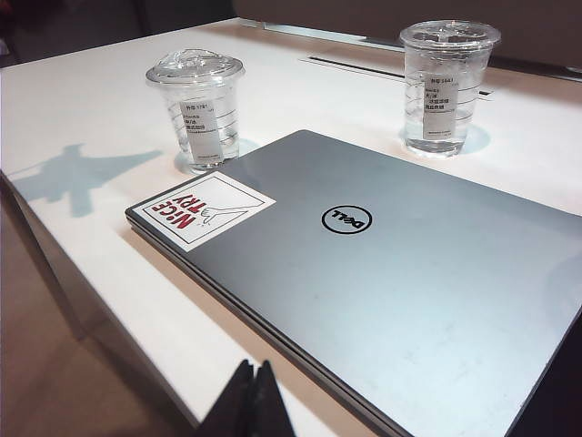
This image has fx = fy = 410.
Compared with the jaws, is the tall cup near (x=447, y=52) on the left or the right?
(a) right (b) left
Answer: a
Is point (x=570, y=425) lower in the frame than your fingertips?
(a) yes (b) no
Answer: a
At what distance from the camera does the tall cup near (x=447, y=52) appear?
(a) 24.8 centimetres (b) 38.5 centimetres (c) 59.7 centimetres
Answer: b
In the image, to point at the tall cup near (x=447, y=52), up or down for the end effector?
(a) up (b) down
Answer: a
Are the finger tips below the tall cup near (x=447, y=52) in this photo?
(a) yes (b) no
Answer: a
